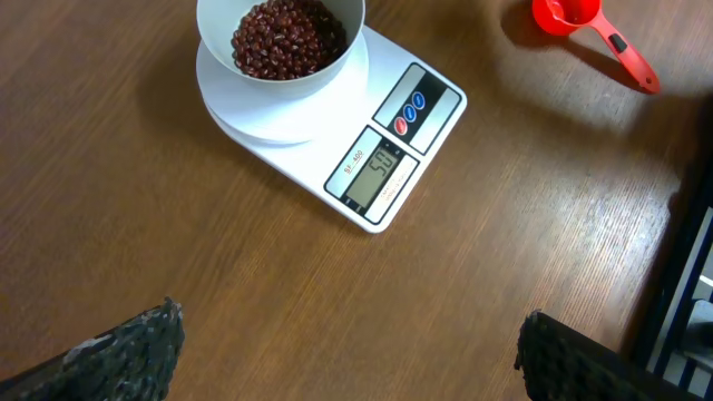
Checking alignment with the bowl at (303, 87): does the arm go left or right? Left.
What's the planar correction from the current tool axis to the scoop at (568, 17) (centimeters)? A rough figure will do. Right by 21cm; up by 8cm.
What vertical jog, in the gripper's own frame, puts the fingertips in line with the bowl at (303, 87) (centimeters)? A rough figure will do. Up by 3cm.
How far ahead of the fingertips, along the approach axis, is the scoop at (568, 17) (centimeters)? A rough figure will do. Roughly 33cm.
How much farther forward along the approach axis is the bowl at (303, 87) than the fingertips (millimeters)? Roughly 201mm.
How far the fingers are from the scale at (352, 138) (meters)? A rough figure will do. Roughly 0.23m.
